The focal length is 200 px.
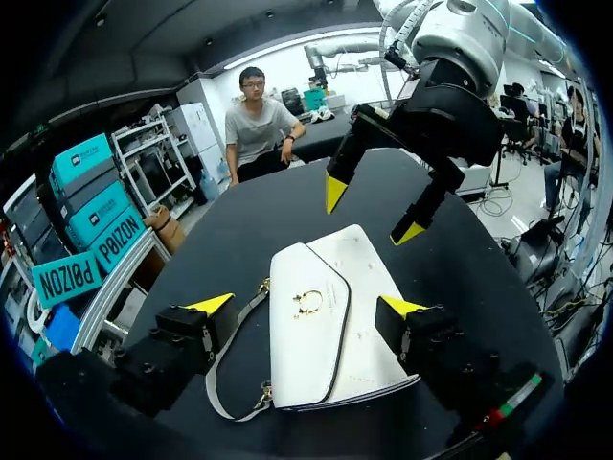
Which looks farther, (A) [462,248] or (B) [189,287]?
(B) [189,287]

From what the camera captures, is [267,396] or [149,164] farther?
[149,164]

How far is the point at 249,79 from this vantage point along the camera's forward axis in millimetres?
974

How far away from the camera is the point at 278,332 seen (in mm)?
164

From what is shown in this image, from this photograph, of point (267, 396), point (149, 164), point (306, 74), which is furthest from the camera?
point (306, 74)

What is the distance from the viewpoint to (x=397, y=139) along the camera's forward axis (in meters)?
0.154

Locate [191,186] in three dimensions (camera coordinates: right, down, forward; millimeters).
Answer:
(-2108, -763, 3237)

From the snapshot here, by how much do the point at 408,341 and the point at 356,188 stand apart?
424 millimetres

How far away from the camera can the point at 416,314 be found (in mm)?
70

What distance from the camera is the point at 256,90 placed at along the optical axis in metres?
1.050

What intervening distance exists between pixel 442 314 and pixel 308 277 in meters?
0.154

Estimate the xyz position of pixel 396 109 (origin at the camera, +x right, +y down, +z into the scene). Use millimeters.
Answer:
(80, -105, 145)

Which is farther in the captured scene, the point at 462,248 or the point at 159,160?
the point at 159,160

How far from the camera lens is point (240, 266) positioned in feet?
1.130

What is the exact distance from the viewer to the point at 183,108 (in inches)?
115.49

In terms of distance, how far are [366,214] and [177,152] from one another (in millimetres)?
3730

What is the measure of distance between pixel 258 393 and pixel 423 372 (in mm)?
189

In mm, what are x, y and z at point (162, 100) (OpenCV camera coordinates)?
(-3316, -2949, 3075)

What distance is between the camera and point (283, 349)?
0.485ft

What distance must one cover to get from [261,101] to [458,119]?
55.50 inches

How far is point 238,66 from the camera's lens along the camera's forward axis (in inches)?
143.34

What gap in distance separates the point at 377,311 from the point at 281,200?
1.456ft

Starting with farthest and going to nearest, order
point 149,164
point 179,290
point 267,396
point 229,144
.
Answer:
1. point 149,164
2. point 229,144
3. point 179,290
4. point 267,396
